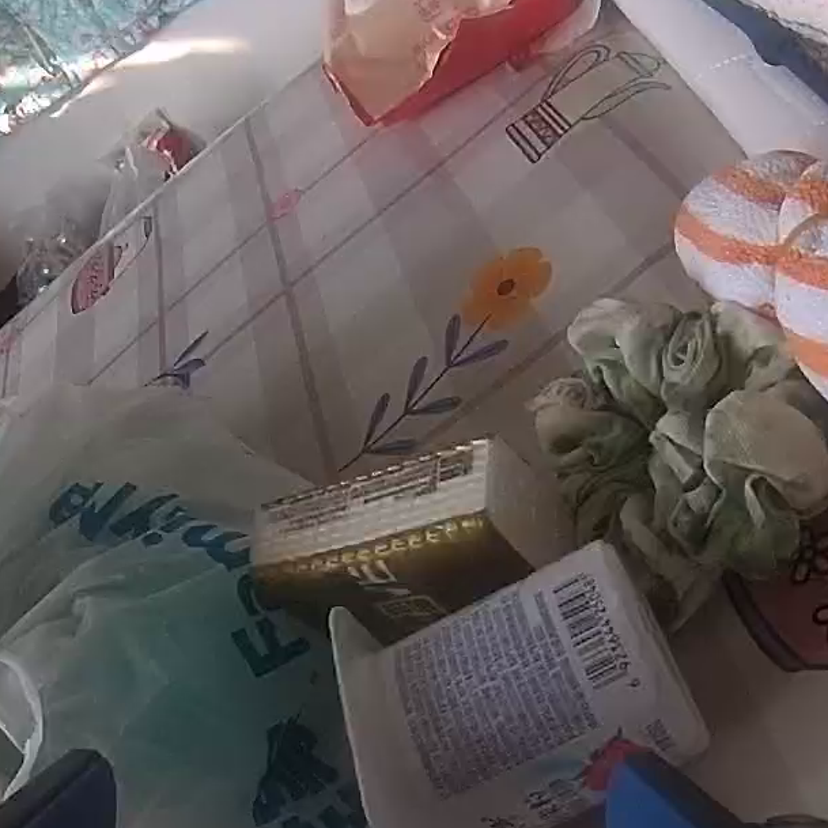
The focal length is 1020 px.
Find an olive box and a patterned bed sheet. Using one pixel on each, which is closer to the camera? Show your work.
Olive box: pixel (399, 533), depth ≈ 23.1 cm
Patterned bed sheet: pixel (344, 275), depth ≈ 41.9 cm
Comparison: 23.1 < 41.9
Answer: olive box
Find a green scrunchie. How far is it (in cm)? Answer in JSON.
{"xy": [684, 438], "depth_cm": 21.1}
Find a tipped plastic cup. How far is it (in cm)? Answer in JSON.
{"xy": [521, 696], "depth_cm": 19.2}
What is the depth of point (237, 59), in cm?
181.6
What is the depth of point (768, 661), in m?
0.210
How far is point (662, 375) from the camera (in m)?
0.230
